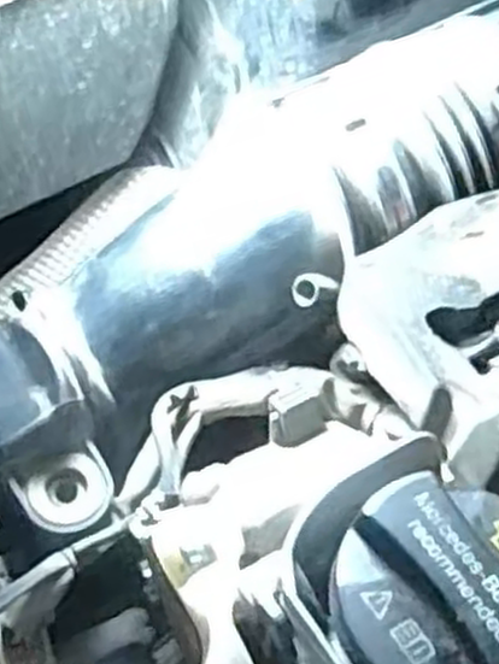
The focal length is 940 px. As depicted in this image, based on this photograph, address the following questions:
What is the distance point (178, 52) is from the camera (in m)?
0.425

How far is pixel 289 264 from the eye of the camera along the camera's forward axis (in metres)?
0.310

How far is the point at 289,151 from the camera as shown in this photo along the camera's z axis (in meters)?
0.314

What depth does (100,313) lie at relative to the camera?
1.012ft

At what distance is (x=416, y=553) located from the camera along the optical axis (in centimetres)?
23.3

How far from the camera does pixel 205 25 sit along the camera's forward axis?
412 millimetres

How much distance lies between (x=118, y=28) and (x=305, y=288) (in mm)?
131

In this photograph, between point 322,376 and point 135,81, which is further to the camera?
point 135,81

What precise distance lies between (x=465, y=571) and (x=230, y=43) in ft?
0.872

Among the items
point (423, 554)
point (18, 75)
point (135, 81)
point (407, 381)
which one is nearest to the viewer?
point (423, 554)

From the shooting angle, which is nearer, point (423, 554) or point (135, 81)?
point (423, 554)

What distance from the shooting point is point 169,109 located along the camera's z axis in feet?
1.454

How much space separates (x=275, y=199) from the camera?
1.017ft

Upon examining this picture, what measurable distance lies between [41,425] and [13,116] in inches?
5.16

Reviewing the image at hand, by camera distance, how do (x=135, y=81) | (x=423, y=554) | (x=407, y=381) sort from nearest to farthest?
1. (x=423, y=554)
2. (x=407, y=381)
3. (x=135, y=81)

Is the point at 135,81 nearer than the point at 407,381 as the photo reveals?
No

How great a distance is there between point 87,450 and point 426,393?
112 mm

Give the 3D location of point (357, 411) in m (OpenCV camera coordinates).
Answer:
(0.036, 0.027, 0.320)

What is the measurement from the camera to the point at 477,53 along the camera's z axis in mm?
334

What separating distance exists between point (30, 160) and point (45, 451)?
14.3 centimetres

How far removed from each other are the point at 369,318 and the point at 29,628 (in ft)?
0.491

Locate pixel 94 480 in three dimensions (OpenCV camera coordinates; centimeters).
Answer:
(-5.2, 4.9, 31.2)

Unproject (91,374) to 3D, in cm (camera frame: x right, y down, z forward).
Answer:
(-5.2, 1.4, 30.9)
